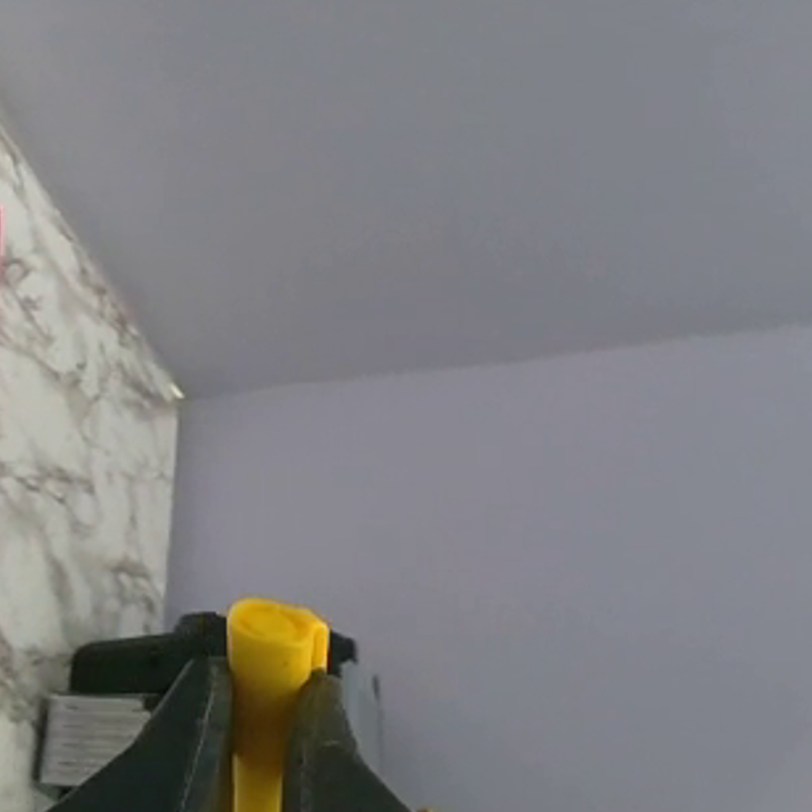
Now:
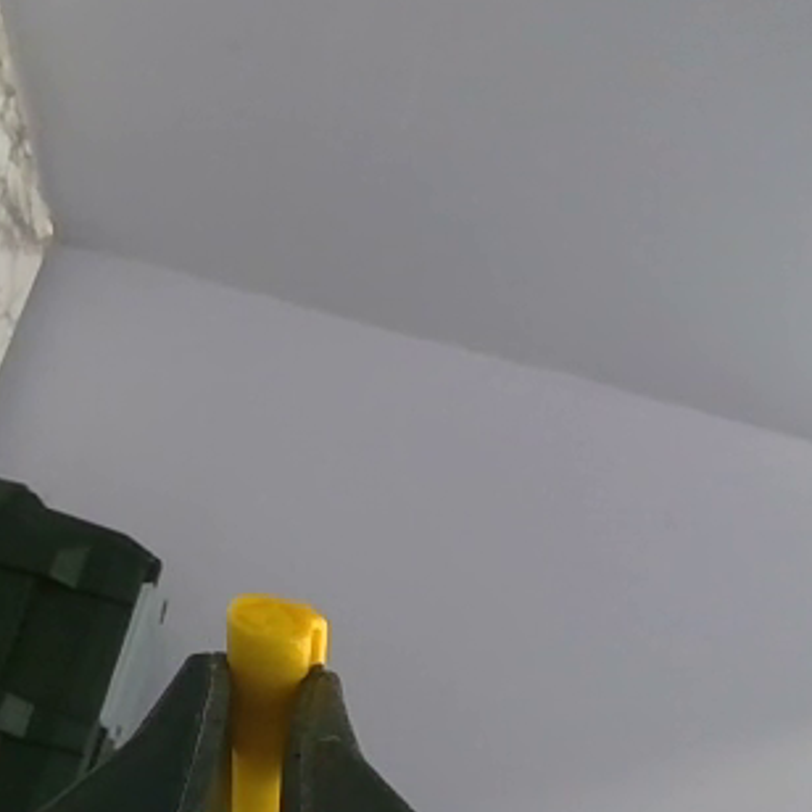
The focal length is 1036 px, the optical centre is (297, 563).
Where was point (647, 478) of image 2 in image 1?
[807, 406]
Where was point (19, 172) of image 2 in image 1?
[132, 353]
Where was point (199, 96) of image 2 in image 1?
[254, 230]
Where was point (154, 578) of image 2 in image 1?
[351, 656]
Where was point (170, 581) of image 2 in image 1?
[369, 655]
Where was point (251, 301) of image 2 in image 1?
[369, 386]
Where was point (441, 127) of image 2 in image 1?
[470, 168]
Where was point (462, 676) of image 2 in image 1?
[686, 658]
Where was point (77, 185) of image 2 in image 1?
[185, 345]
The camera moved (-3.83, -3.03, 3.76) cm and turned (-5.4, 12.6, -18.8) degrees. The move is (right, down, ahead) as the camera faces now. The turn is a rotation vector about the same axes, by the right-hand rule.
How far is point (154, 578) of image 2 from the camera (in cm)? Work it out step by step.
In image 1: (351, 656)
Lens distortion: small
Without the rotation = (351, 656) rotated by (5.4, -12.6, 18.8) degrees = (108, 535)
Shift in x = 108 - 154 = -46 px
Pixels from centre = 108 - 297 = -189 px
Depth = (focal length · move right - pixels from centre · move ahead) / shift = (1036 · (-3.83) - (-189) · 3.76) / (-46) = (-3967.88 - (-710.64)) / (-46) = -3257.24 / (-46) = 70.8 cm
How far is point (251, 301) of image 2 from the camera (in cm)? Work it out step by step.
In image 1: (369, 386)
Lens distortion: small
Without the rotation = (369, 386) rotated by (5.4, -12.6, 18.8) degrees = (214, 280)
Shift in x = 214 - 251 = -37 px
Pixels from centre = 214 - 297 = -83 px
Depth = (focal length · move right - pixels from centre · move ahead) / shift = (1036 · (-3.83) - (-83) · 3.76) / (-37) = (-3967.88 - (-312.08)) / (-37) = -3655.8 / (-37) = 98.8 cm
